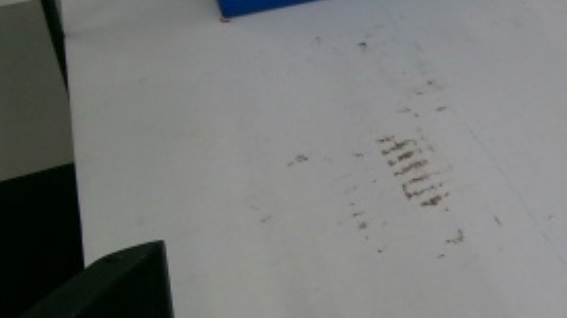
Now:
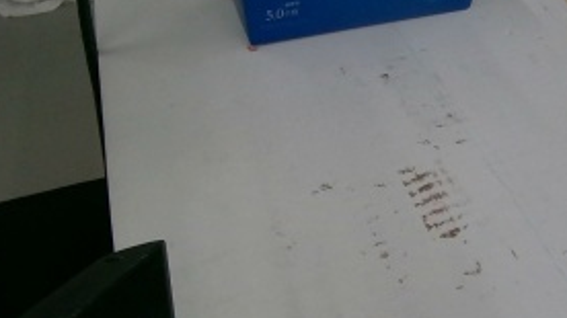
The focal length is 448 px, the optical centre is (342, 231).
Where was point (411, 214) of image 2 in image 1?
[391, 183]
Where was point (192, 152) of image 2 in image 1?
[162, 127]
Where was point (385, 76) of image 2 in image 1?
[362, 45]
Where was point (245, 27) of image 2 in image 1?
out of view
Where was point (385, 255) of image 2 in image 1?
[363, 225]
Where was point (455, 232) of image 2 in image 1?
[435, 200]
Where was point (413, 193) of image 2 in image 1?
[393, 162]
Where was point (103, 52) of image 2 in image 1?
[70, 34]
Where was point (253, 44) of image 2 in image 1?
[226, 16]
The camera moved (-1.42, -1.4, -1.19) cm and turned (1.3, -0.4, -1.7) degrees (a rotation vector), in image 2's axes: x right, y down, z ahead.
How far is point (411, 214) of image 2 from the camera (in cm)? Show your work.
In image 1: (391, 183)
Lens distortion: small
Corrected for the turn = (391, 183) rotated by (-1.3, 0.4, 1.7) degrees = (395, 195)
Shift in y = 195 - 214 = -19 px
Pixels from centre = 195 - 231 = -36 px
Depth = (focal length * move down - pixels from centre * move ahead) / shift = (448 * (-1.4) - (-36) * (-1.19)) / (-19) = (-627.2 - 42.84) / (-19) = -670.04 / (-19) = 35.3 cm
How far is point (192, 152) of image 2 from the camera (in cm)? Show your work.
In image 1: (162, 127)
Lens distortion: small
Corrected for the turn = (162, 127) rotated by (-1.3, 0.4, 1.7) degrees = (170, 133)
Shift in x = 170 - 192 = -22 px
Pixels from centre = 170 - 342 = -172 px
Depth = (focal length * move right - pixels from centre * move ahead) / shift = (448 * (-1.42) - (-172) * (-1.19)) / (-22) = (-636.16 - 204.68) / (-22) = -840.84 / (-22) = 38.2 cm
